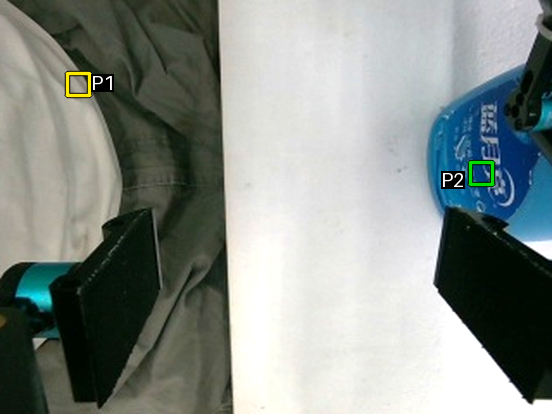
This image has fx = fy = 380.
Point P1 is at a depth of 285 millimeters.
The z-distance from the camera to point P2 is 208 millimeters.
